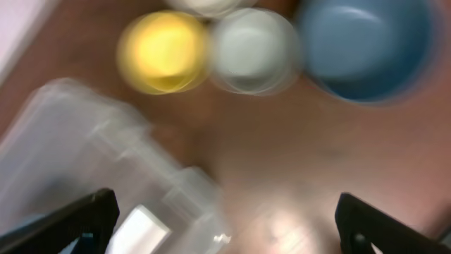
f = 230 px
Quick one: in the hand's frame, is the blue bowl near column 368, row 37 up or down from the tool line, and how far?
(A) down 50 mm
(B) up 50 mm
B
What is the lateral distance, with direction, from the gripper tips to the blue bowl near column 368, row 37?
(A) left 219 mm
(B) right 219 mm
B
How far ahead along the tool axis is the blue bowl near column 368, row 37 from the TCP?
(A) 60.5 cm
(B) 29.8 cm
B
